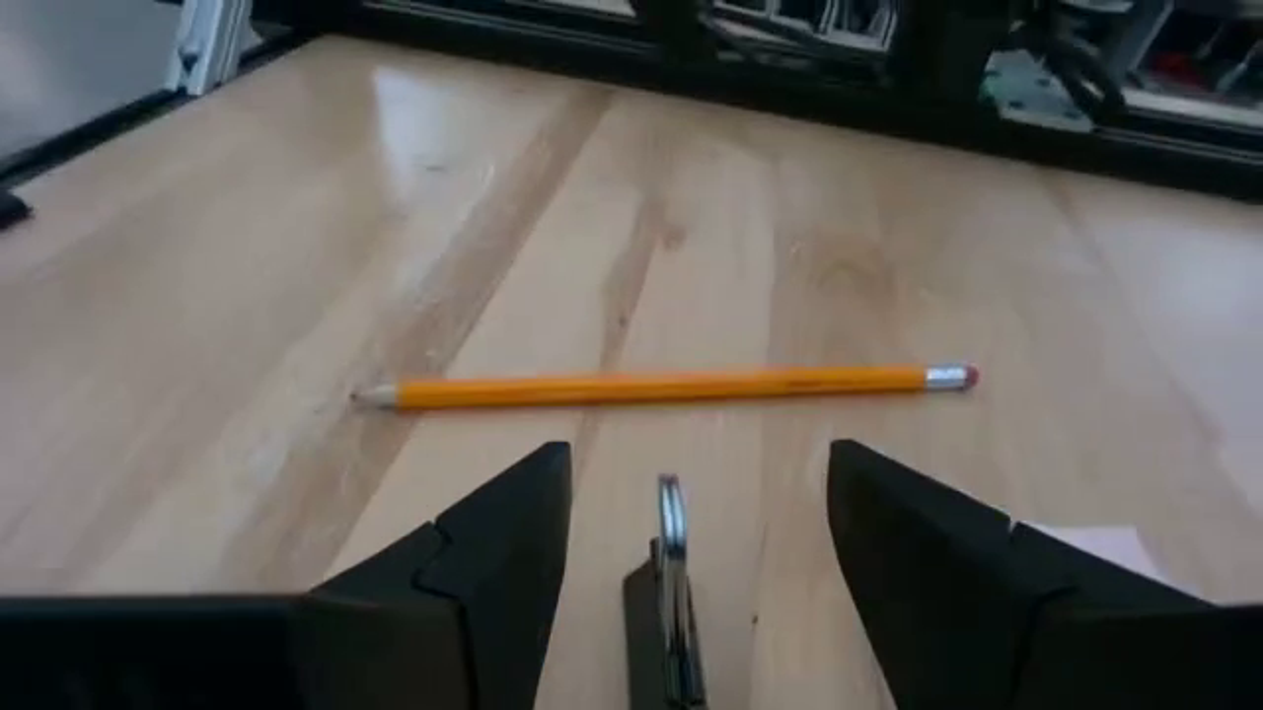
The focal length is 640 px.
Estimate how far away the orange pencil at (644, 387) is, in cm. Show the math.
True size ≈ 18.8 cm
Edge pixels: (354, 397), (977, 377)
Size in the image = √((977 - 354)² + (397 - 377)²) = 623 px
Depth = focal length × true size / size in the image = 640 × 18.8 / 623 = 19.3 cm
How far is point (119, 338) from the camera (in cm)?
18.1
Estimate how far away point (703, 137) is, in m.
0.33
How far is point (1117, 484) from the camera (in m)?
0.18
